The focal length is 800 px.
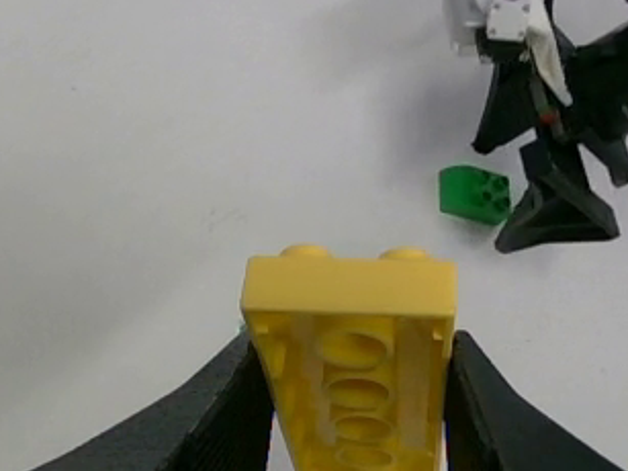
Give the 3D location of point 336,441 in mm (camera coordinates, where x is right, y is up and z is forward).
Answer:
(5, -39, 151)

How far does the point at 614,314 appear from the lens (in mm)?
583

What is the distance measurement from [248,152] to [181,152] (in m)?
0.04

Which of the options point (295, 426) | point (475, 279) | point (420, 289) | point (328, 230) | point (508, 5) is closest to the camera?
point (420, 289)

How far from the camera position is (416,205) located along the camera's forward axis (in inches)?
21.29

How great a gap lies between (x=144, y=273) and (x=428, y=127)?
23.7 cm

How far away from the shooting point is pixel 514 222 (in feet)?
1.56

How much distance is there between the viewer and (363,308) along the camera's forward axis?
11.5 cm

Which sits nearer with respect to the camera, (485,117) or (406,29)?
(485,117)

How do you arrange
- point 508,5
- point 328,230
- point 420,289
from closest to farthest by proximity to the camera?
point 420,289, point 508,5, point 328,230

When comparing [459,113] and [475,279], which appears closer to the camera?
[475,279]

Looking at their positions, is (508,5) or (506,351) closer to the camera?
(508,5)

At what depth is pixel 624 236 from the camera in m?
0.62

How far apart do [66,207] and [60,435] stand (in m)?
0.12

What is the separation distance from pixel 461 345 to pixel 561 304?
461 millimetres

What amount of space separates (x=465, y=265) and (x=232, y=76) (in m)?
0.20

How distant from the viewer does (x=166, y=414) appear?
103mm

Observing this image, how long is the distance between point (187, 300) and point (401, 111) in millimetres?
216

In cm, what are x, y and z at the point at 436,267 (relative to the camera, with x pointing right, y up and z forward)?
(1.8, -0.5, 11.7)

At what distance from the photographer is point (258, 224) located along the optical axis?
483mm

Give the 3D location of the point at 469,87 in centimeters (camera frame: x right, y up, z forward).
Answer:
(12.0, 11.3, 60.5)

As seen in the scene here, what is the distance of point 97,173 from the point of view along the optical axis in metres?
0.45

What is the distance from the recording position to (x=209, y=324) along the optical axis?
0.45 meters
